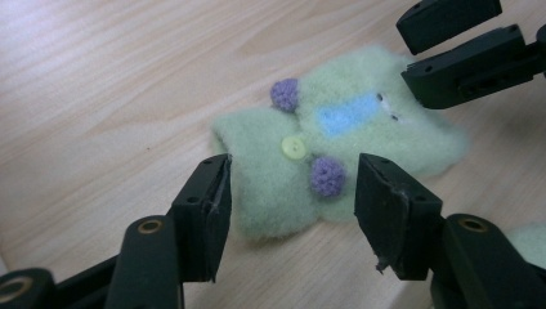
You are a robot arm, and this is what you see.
Pick the farther one: point 10,101 or point 443,264.
A: point 443,264 B: point 10,101
=> B
Work out how far point 219,278 is from the camera's viewpoint.
A: 7.4 cm B: 11.5 cm C: 4.7 cm
=> B
Guess how far point 31,70 is from the lens.
A: 27.1 cm B: 7.2 cm C: 14.0 cm
=> C
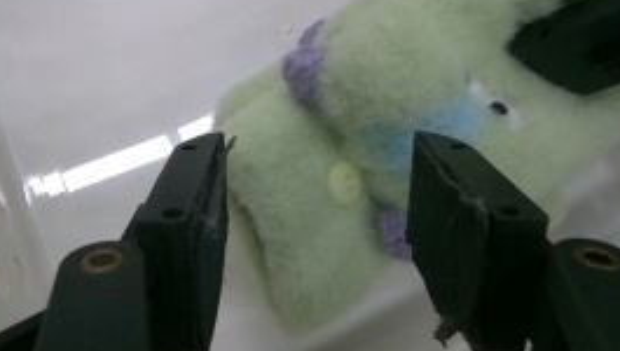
Pick the farther one: point 508,232 or point 333,92.
A: point 508,232 B: point 333,92
=> B
Work out how far point 532,167 is from the camera's viewpoint.
A: 11.6 cm B: 7.4 cm
=> A
Guess how far point 5,312 is from the lens.
A: 38.6 cm B: 10.5 cm C: 20.2 cm D: 5.5 cm
=> B
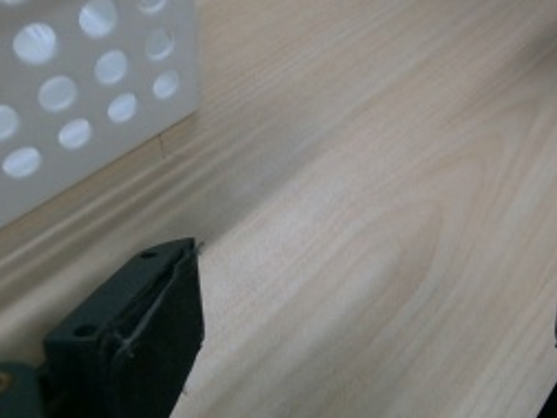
Work out how far point 29,183 is from the camera's viewpoint.
A: 28.1 cm B: 55.9 cm C: 7.1 cm D: 14.1 cm
=> D
Guess how far point 300,93 is from the lens.
A: 18.4 cm B: 8.7 cm
=> A
